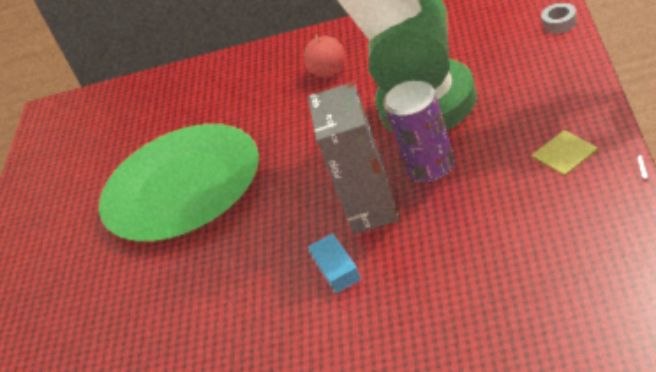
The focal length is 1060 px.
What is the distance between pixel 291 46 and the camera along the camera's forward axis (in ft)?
5.601

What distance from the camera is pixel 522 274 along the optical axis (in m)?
1.208

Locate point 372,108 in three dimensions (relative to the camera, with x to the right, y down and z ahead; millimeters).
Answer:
(65, -112, 1522)

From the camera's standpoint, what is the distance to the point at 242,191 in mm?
1442

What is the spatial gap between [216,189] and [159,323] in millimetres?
232

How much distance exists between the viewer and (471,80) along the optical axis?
1448 mm

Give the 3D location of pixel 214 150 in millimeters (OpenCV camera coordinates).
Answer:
(-165, -52, 1549)

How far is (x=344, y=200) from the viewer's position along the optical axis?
1.301m

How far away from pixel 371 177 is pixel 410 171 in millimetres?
101

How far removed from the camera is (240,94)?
1.649 m

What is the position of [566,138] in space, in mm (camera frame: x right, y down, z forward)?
(306, -61, 1347)

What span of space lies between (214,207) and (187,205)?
5.1 centimetres

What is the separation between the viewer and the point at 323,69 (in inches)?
62.27

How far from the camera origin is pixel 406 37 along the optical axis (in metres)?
1.343

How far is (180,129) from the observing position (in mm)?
1593
